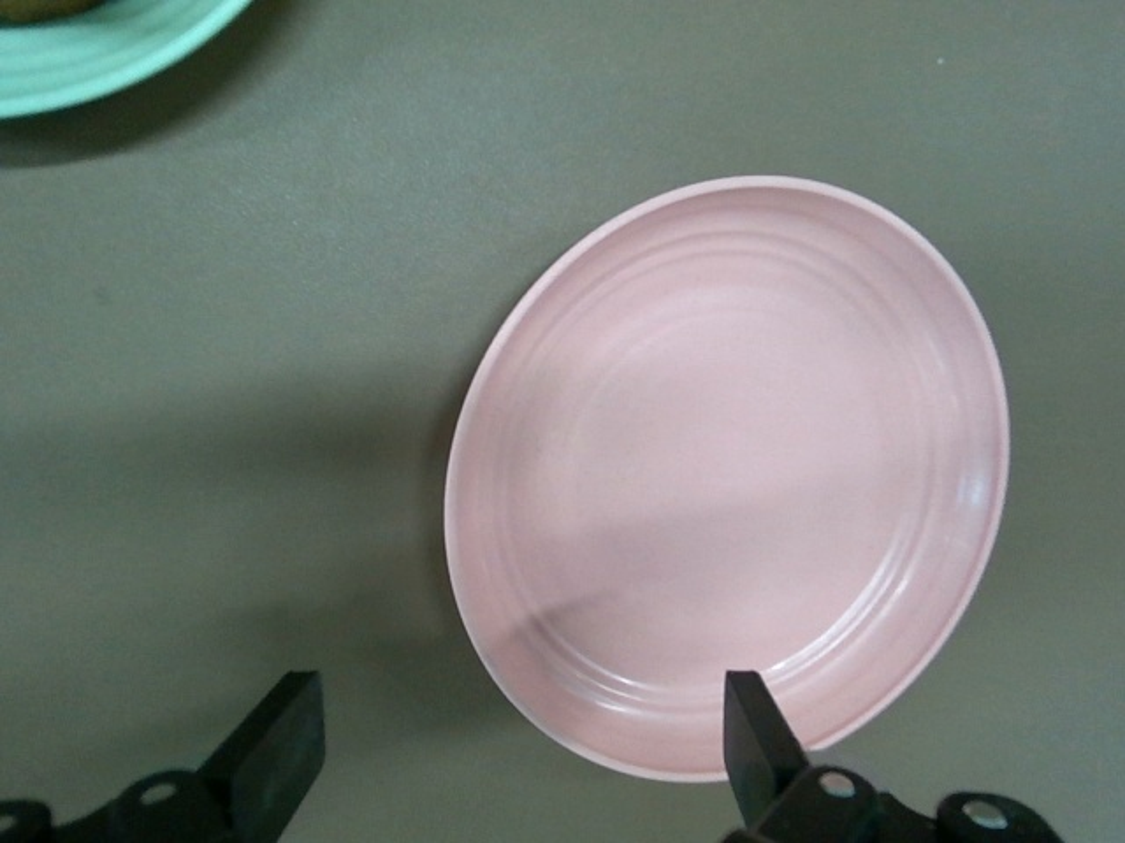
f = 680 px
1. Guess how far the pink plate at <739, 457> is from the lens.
Roughly 239 millimetres from the viewpoint.
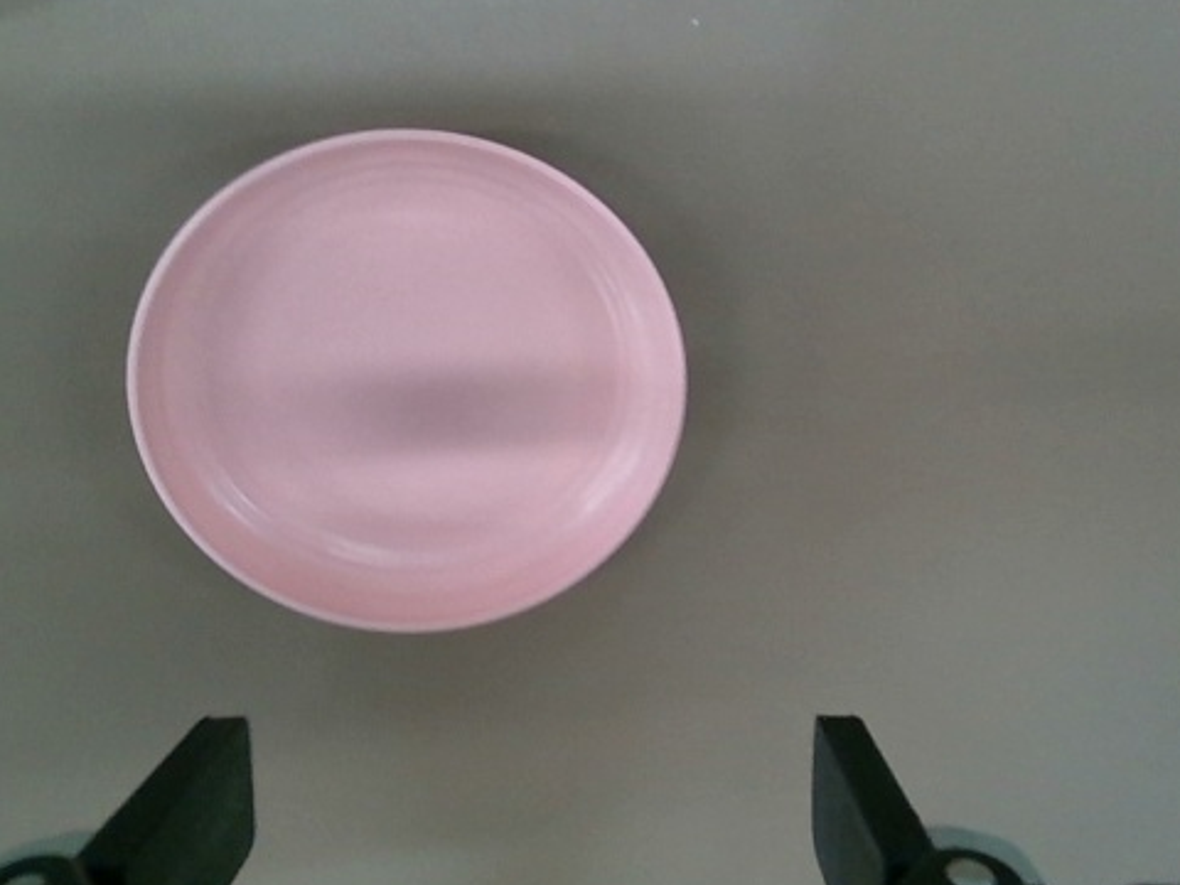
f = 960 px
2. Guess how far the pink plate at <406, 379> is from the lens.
Roughly 366 millimetres from the viewpoint.
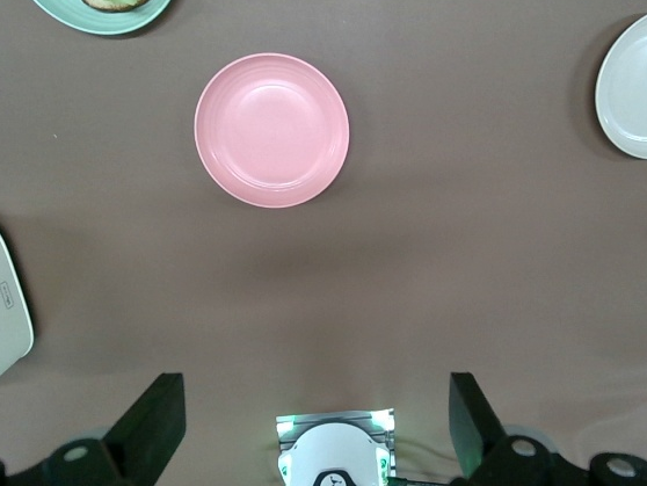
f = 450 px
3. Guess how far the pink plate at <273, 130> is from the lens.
Roughly 600 millimetres from the viewpoint.
